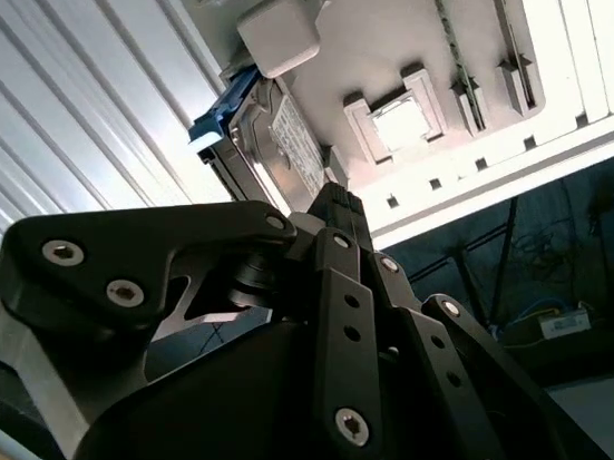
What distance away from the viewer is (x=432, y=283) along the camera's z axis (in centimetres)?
143.3

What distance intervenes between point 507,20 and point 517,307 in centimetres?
139.2

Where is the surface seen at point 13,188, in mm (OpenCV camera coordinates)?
(-275, -39, 410)

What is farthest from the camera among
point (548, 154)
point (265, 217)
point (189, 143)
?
point (548, 154)

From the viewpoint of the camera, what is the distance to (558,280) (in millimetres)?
1430

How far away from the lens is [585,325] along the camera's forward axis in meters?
1.525

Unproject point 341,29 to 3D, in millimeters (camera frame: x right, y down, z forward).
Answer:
(24, -142, 315)

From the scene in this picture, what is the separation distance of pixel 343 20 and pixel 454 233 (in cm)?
112.2

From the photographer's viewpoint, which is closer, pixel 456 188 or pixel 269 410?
pixel 269 410

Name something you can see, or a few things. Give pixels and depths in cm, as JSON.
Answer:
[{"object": "disk", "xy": [285, 145], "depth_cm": 26.5}]

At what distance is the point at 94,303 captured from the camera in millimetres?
69

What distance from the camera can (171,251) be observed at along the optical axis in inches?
3.45

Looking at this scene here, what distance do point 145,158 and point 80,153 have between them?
58 mm

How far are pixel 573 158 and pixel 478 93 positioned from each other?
0.379ft

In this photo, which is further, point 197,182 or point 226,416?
point 197,182

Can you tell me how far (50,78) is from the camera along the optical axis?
0.353 metres

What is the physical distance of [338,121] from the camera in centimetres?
35.1

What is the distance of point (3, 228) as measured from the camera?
437 mm
